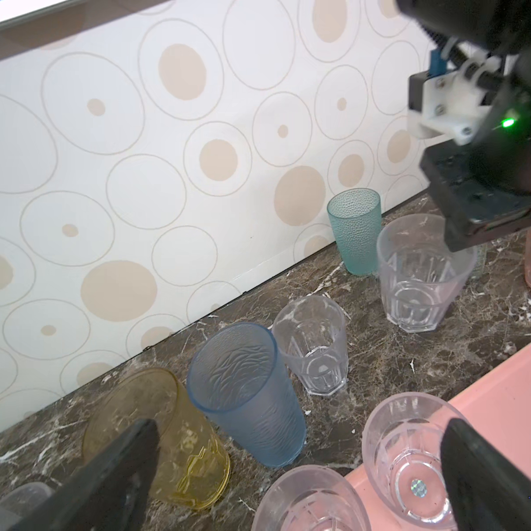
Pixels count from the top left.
**Question:** After exchanging the positions of the tall amber tumbler located at column 192, row 476 and the teal tumbler located at column 351, row 227, would the camera see the teal tumbler located at column 351, row 227 as the more distant of the two?
a: yes b: no
**Answer:** b

**Question:** Where should a text box go to avoid covering the teal tumbler located at column 351, row 227, left or right?
a: right b: left
**Answer:** b

**Question:** A speaker who always confuses left and right asks for 'the left one' of the tall amber tumbler located at column 192, row 476 and the teal tumbler located at column 351, row 227 in this picture. Which do they actually want, the tall amber tumbler located at column 192, row 476 or the teal tumbler located at column 351, row 227?
a: the teal tumbler b: the tall amber tumbler
**Answer:** a

**Question:** If the photo were read like a map with north at the top, which of the tall amber tumbler located at column 192, row 476 or the teal tumbler located at column 351, row 227 would be further south?
a: the teal tumbler b: the tall amber tumbler
**Answer:** b

**Question:** If y coordinates were measured upward from the bottom edge of the photo, which of the teal tumbler located at column 351, row 227 or the tall amber tumbler located at column 192, row 476 would have the larger y?
a: the tall amber tumbler b: the teal tumbler
**Answer:** b

